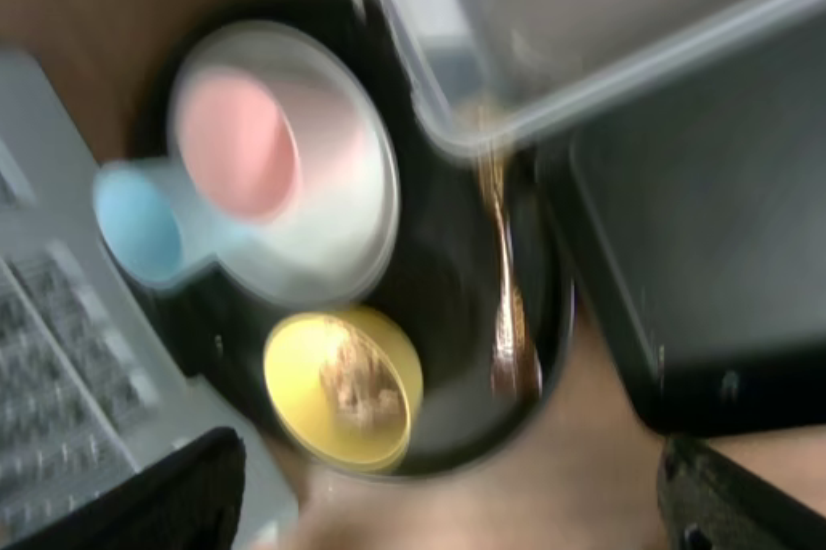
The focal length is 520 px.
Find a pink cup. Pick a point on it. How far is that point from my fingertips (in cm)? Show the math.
Where the fingertips would meet: at (446, 455), depth ≈ 9.5 cm
Pink cup: at (271, 140), depth ≈ 27.3 cm
Forward = object depth − fingertip depth = 27.3 − 9.5 = 17.8 cm
Right of the fingertips ≈ -9.2 cm
Down from the fingertips ≈ -10.0 cm
Total distance = √(forward² + right² + down²) = √(17.8² + (-9.2)² + (-10.0)²) = 22.4 cm
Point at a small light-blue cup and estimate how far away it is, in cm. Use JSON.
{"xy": [166, 228], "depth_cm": 31.9}
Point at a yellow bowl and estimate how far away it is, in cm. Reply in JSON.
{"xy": [368, 451], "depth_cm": 39.1}
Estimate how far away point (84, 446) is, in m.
0.513
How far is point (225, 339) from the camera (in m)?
0.462
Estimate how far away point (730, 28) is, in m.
0.159
